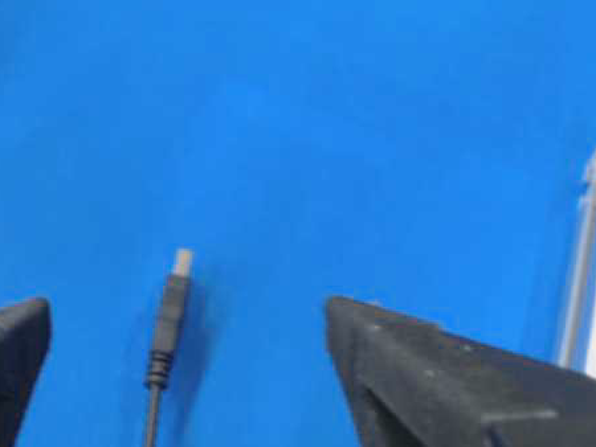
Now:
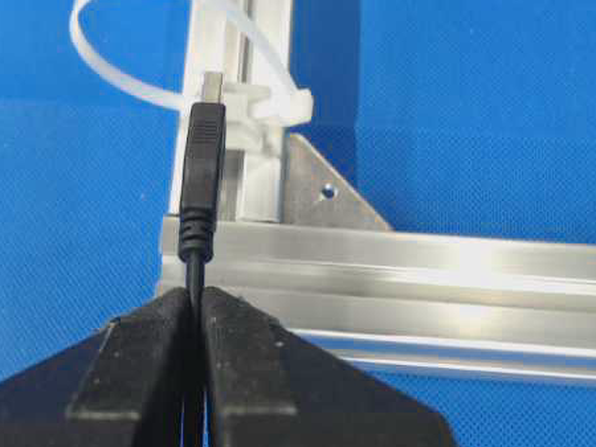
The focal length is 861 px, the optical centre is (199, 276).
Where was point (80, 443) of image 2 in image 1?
on the gripper
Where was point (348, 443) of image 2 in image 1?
on the gripper
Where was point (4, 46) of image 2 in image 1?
out of view
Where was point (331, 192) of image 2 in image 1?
out of view
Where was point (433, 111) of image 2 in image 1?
out of view
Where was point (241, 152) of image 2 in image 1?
out of view
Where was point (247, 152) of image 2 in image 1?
out of view
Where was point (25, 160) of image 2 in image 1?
out of view
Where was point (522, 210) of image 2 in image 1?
out of view
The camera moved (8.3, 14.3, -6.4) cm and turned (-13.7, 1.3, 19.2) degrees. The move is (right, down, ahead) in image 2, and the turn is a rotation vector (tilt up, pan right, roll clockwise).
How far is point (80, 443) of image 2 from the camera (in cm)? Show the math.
In image 1: it moves with the camera, so can't triangulate
Estimated depth ~ 7.7 cm
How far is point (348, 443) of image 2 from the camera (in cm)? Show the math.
In image 1: it moves with the camera, so can't triangulate
Estimated depth ~ 7.8 cm
